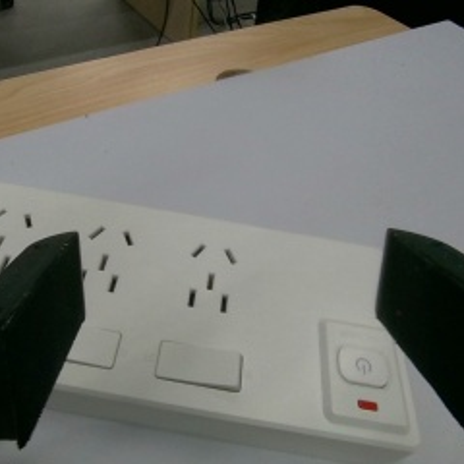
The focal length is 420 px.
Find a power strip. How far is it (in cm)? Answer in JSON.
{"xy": [234, 348], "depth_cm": 15.2}
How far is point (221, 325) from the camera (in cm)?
15.7
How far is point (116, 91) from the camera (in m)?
0.325
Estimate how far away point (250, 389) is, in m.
0.143
